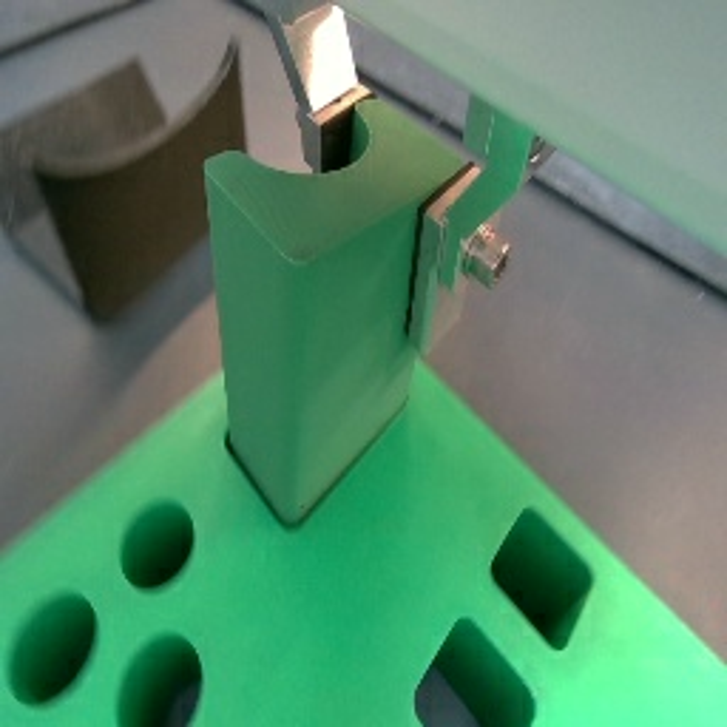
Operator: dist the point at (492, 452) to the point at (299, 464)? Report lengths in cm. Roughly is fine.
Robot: 8cm
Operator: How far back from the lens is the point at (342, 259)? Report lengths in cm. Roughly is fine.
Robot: 10cm
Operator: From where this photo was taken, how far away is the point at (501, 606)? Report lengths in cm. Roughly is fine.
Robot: 14cm
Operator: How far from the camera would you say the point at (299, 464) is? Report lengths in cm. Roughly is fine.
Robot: 13cm
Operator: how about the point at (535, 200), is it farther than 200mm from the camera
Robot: Yes
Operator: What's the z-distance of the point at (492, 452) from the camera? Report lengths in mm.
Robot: 164mm
